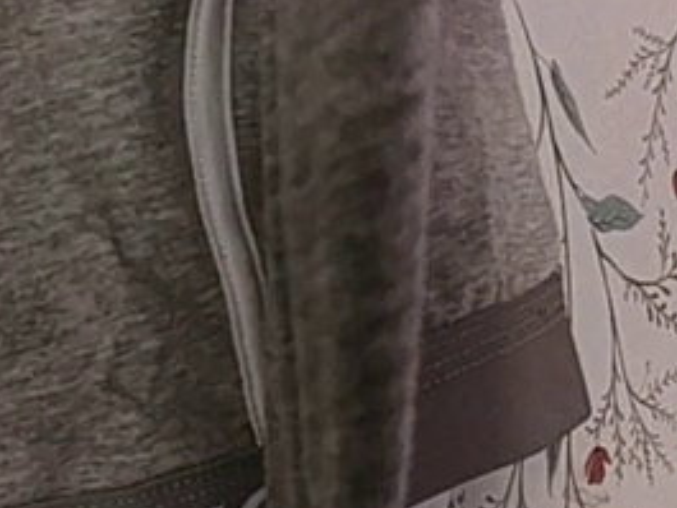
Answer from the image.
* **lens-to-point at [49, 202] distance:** 15 centimeters.
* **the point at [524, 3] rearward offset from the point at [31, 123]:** 8 centimeters.
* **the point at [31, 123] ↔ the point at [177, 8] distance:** 4 centimeters.
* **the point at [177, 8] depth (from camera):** 17 centimeters.
